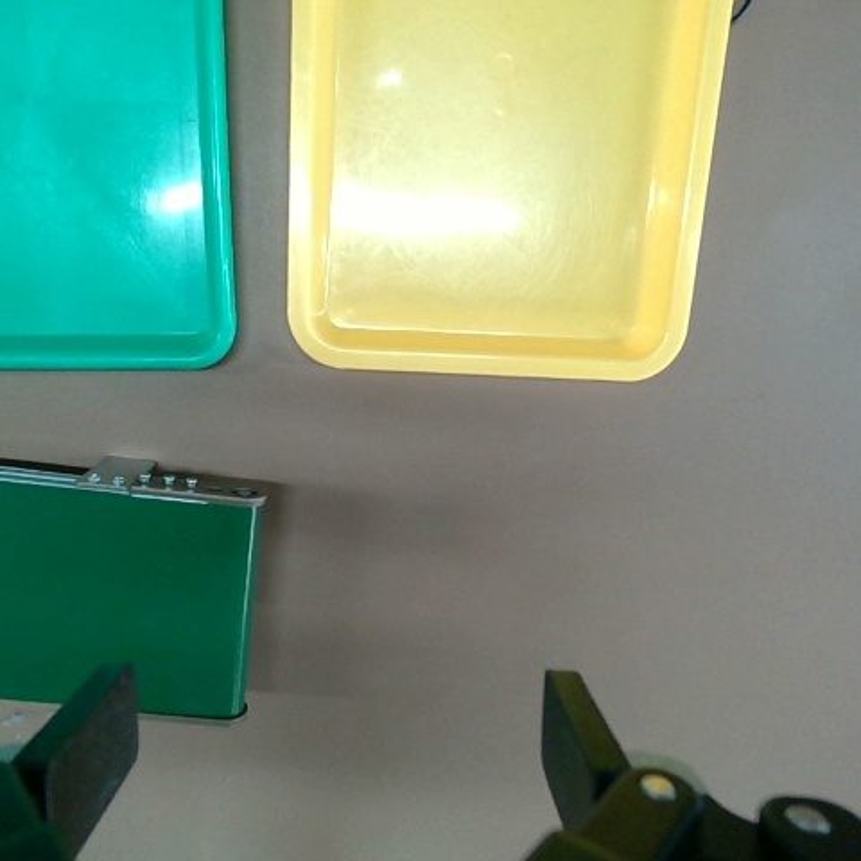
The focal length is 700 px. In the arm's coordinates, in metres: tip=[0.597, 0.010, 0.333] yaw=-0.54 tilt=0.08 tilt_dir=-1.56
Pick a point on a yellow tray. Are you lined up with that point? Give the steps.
Yellow tray: pixel (504, 182)
Where the gripper would land: (351, 431)
Gap right in the image ≈ 0.106 m
Gap up in the image ≈ 0.167 m
Image right, in the arm's axes = (cos(yaw), sin(yaw)) = (cos(-0.54), sin(-0.54)) = (0.858, -0.514)
Image up, in the arm's axes = (-sin(yaw), cos(yaw)) = (0.514, 0.858)
Move = gap right · image right + gap up · image up = 0.106 · (0.858, -0.514) + 0.167 · (0.514, 0.858) = (0.177, 0.089) m
Goal = tip + move = (0.597, 0.010) + (0.177, 0.089) = (0.774, 0.099) m
Distance to move = √(0.177² + 0.089²) = 0.198 m
Lined up (within 0.02 m)? 0.198 ≥ 0.02, so no
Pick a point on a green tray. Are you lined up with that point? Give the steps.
Green tray: pixel (29, 182)
Where the gripper would land: (351, 431)
Gap right in the image ≈ -0.205 m
Gap up in the image ≈ 0.171 m
Image right, in the arm's axes = (cos(yaw), sin(yaw)) = (cos(-0.54), sin(-0.54)) = (0.858, -0.514)
Image up, in the arm's axes = (-sin(yaw), cos(yaw)) = (0.514, 0.858)
Move = gap right · image right + gap up · image up = -0.205 · (0.858, -0.514) + 0.171 · (0.514, 0.858) = (-0.088, 0.252) m
Goal = tip + move = (0.597, 0.010) + (-0.088, 0.252) = (0.509, 0.262) m
Distance to move = √((-0.088)² + 0.252²) = 0.267 m
Lined up (within 0.02 m)? 0.267 ≥ 0.02, so no
